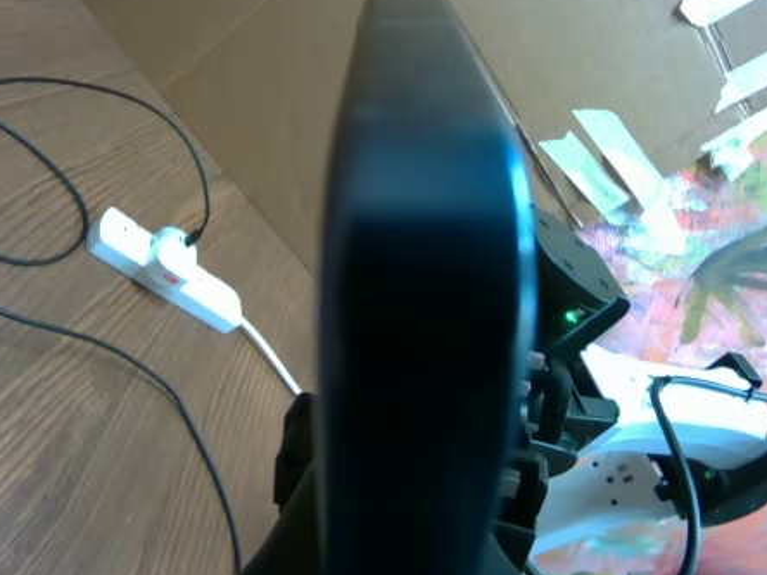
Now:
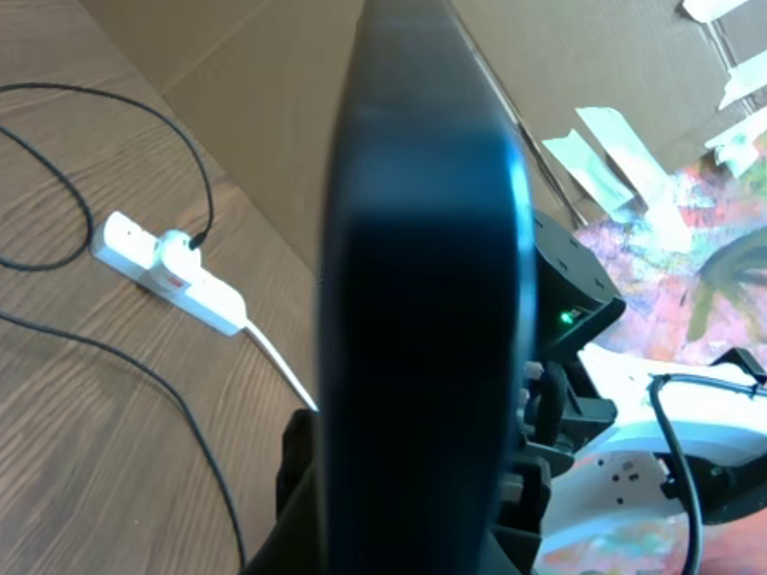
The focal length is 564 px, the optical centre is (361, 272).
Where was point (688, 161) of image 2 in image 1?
[683, 164]
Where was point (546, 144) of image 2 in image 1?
[543, 145]
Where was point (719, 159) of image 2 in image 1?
[714, 163]
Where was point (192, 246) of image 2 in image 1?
[188, 242]
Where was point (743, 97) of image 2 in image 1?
[739, 101]
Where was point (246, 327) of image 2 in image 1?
[241, 324]
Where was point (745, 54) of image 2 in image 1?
[741, 58]
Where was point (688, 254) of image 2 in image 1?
[682, 257]
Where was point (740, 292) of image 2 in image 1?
[733, 295]
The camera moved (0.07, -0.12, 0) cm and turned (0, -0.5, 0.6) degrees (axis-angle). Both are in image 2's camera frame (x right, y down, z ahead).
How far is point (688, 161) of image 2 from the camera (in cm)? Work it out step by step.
Match in image 1: (683, 164)
Lens distortion: small
With the camera's turn undone = (683, 164) rotated by (0, 0.5, -0.6) degrees = (688, 160)
Shift in y = 160 - 161 = -1 px, too small to triangulate
Estimated depth ~ 91.1 cm
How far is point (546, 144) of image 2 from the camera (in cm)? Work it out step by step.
Match in image 1: (543, 145)
Lens distortion: small
With the camera's turn undone = (543, 145) rotated by (0, 0.5, -0.6) degrees = (547, 143)
Shift in x = 547 - 546 = 1 px, too small to triangulate
Estimated depth ~ 91.2 cm
